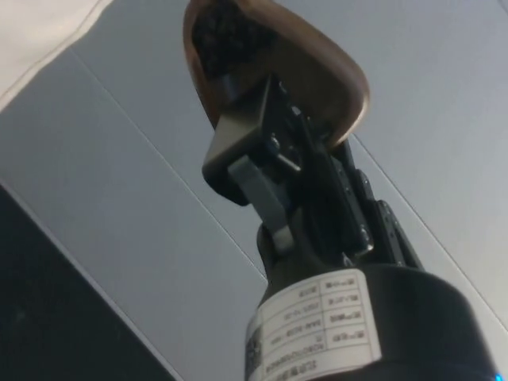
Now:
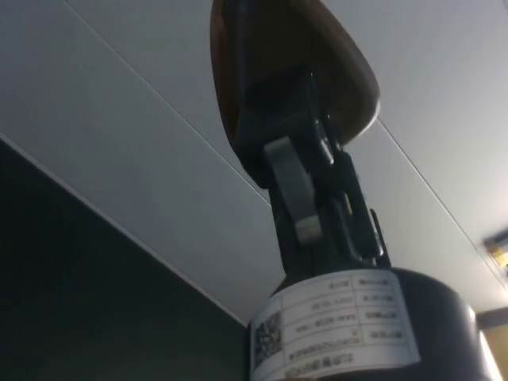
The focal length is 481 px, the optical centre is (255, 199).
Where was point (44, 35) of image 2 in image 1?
[152, 199]
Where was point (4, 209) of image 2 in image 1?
[83, 361]
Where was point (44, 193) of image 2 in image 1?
[124, 347]
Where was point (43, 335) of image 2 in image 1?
out of view
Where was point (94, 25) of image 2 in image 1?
[197, 193]
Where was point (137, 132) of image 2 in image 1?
[223, 295]
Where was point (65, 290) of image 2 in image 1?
out of view
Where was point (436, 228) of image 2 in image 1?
out of view
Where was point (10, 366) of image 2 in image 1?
out of view
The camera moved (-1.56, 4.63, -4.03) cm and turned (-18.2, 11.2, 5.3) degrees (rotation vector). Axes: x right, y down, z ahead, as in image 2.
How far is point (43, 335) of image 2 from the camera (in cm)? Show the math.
In image 1: out of view, so can't triangulate
Estimated depth ~ 134.0 cm
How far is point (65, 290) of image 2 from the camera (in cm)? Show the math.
In image 1: out of view, so can't triangulate
Estimated depth ~ 141.4 cm
